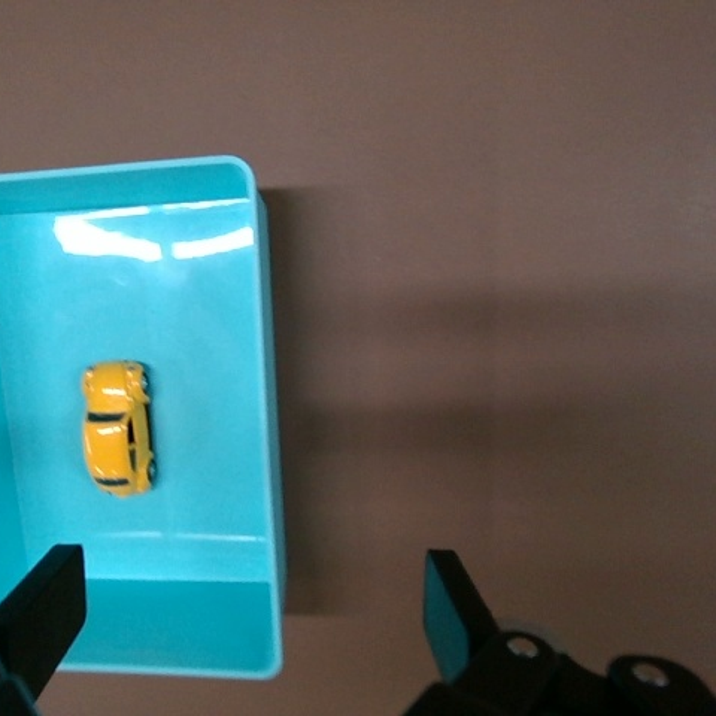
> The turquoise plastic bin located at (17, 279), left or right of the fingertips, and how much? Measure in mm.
Left by 203 mm
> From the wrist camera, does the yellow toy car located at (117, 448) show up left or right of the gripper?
Left
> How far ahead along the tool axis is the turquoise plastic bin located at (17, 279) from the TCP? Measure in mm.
290 mm
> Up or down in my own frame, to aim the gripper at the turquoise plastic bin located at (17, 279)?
Up
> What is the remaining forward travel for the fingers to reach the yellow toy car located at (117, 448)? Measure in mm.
247 mm
